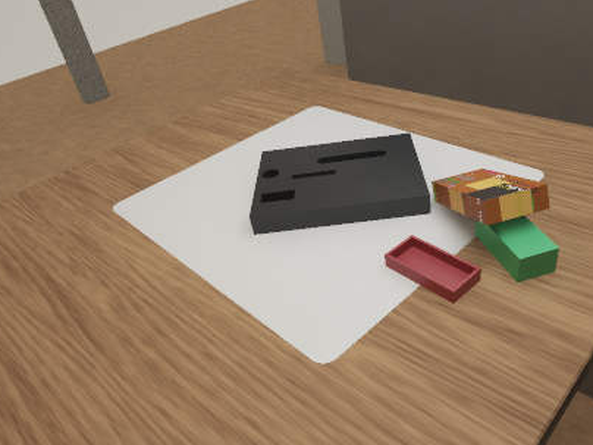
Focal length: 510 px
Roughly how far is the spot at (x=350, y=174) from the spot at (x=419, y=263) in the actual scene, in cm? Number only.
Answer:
17.5
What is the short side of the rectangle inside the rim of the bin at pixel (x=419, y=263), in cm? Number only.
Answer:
3.7
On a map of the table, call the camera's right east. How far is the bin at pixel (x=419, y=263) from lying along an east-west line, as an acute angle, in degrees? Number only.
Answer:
51
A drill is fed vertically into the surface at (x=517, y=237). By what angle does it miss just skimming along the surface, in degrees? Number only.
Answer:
90
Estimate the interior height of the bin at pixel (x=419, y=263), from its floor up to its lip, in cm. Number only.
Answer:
1.2
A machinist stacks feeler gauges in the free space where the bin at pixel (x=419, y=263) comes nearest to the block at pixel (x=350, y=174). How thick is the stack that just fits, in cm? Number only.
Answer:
5.7
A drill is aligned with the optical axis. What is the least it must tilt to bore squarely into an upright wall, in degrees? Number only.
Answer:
34
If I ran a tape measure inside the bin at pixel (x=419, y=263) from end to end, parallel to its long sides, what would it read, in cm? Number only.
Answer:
8.2
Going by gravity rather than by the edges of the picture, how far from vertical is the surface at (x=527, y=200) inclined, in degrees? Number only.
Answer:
21
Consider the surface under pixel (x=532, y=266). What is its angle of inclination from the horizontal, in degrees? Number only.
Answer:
90
